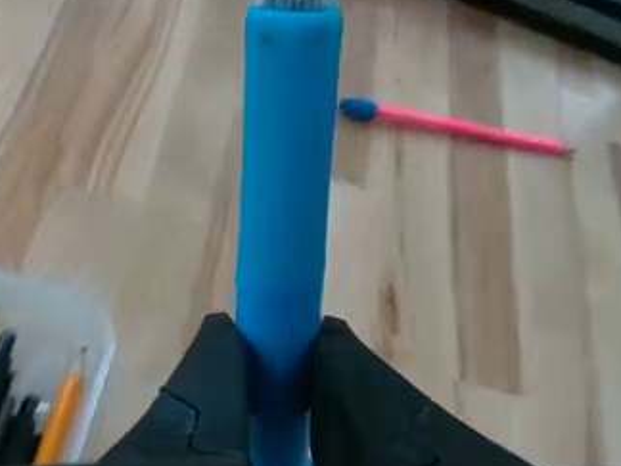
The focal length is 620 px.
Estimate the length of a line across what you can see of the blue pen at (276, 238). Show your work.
Physical span ≈ 1.2 cm
Opposite edges: (240, 237), (324, 240)
Span in pixels = √((324 − 240)² + (240 − 237)²) = 84 px
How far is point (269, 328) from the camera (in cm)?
9.3
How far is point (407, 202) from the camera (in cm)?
36.9
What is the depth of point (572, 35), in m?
0.494
